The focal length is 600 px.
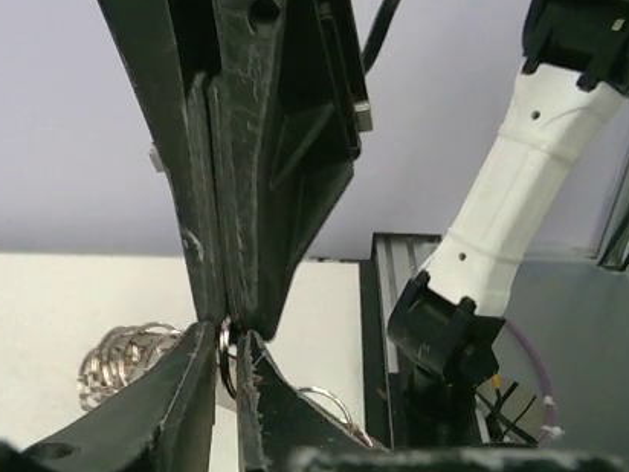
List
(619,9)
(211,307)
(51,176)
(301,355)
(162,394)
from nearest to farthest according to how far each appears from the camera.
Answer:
(162,394)
(211,307)
(619,9)
(301,355)
(51,176)

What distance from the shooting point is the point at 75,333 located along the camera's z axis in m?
0.682

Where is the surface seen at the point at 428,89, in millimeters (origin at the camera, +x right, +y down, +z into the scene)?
(132, -172, 738)

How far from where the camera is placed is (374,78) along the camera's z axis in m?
0.732

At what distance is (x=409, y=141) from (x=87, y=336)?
1.510ft

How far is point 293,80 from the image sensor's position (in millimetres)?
164

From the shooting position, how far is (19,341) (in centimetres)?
66.9

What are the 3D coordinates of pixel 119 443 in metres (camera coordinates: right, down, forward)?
(-0.025, 0.027, 0.073)

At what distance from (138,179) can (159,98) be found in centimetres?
68.4

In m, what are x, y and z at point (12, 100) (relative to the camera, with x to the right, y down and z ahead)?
(-0.393, -0.178, 0.752)

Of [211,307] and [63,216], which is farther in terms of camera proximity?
[63,216]

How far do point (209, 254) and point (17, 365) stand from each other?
23.27 inches

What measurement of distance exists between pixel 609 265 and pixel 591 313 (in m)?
0.107

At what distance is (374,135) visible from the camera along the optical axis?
2.526 feet

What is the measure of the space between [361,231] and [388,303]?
138mm

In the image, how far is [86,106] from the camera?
754mm

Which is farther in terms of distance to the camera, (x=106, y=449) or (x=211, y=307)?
(x=211, y=307)

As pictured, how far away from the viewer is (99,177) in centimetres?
80.9

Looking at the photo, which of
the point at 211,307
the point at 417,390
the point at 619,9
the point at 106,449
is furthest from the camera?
the point at 417,390

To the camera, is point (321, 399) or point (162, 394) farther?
point (321, 399)

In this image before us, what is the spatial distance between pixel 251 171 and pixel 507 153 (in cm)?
37.5

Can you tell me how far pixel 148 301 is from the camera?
735mm

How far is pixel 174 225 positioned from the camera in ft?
2.779
